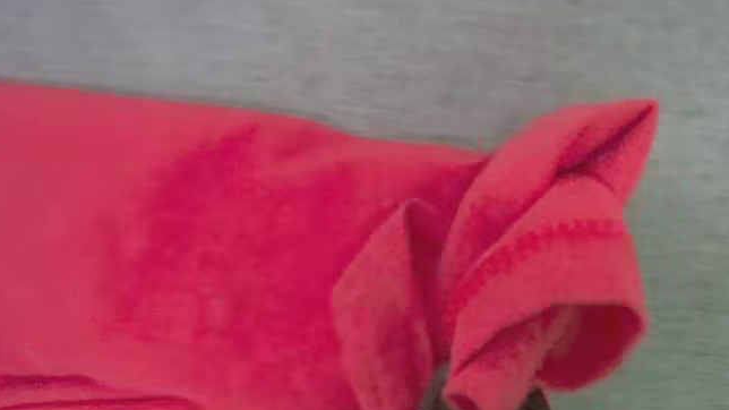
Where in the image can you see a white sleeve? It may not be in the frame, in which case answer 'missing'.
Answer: missing
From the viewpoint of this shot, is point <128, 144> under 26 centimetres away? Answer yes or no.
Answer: yes
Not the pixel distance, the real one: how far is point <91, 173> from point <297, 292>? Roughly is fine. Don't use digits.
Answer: six centimetres
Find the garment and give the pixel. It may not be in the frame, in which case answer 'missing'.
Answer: <37, 348>
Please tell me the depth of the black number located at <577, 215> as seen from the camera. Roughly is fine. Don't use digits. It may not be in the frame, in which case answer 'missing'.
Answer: missing
